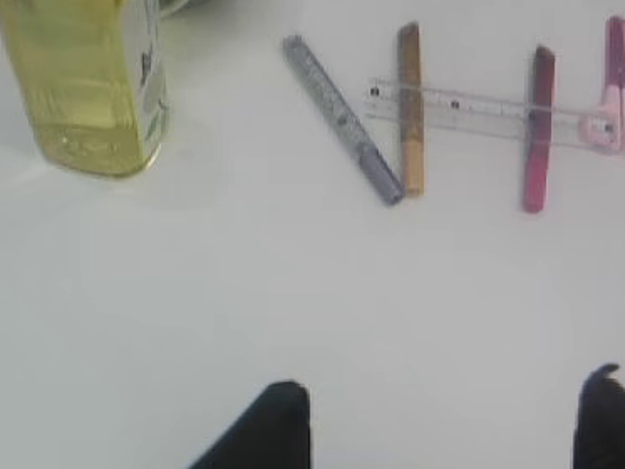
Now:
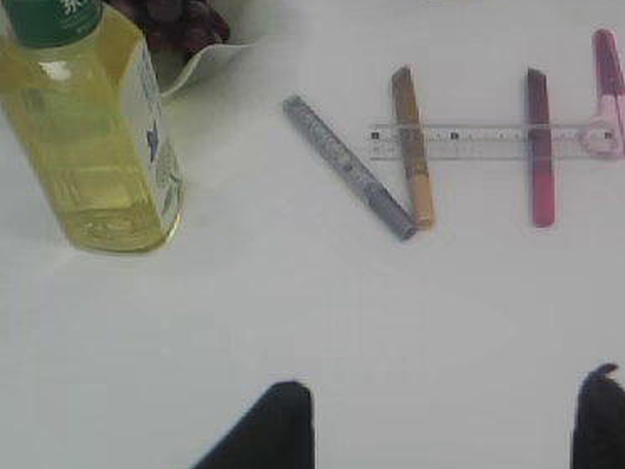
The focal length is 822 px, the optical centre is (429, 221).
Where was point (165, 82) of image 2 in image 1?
[165, 0]
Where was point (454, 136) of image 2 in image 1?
[455, 105]
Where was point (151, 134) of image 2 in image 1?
[146, 57]
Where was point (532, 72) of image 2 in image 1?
[541, 50]
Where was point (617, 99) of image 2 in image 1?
[622, 91]
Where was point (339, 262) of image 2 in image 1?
[321, 216]
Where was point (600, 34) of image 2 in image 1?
[615, 20]
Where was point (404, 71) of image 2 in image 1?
[412, 27]
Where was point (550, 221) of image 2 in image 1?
[539, 207]
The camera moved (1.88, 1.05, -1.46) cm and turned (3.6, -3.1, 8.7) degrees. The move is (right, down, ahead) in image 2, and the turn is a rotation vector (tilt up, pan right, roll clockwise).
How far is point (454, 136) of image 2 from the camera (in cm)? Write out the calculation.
Match in image 1: (455, 105)
Lens distortion: small
With the camera's turn undone = (455, 105) rotated by (-3.6, 3.1, -8.7) degrees = (485, 151)
Disparity in x = 485 - 454 = 31 px
Pixels from centre = 485 - 429 = 56 px
Depth = (focal length * move right - pixels from centre * move ahead) / disparity = (822 * 1.88 - 56 * (-1.46)) / 31 = (1545.36 - (-81.76)) / 31 = 1627.12 / 31 = 52.5 cm
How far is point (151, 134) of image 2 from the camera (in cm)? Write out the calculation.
Match in image 1: (146, 57)
Lens distortion: small
With the camera's turn undone = (146, 57) rotated by (-3.6, 3.1, -8.7) degrees = (180, 152)
Disparity in x = 180 - 151 = 29 px
Pixels from centre = 180 - 429 = -249 px
Depth = (focal length * move right - pixels from centre * move ahead) / disparity = (822 * 1.88 - (-249) * (-1.46)) / 29 = (1545.36 - 363.54) / 29 = 1181.82 / 29 = 40.8 cm
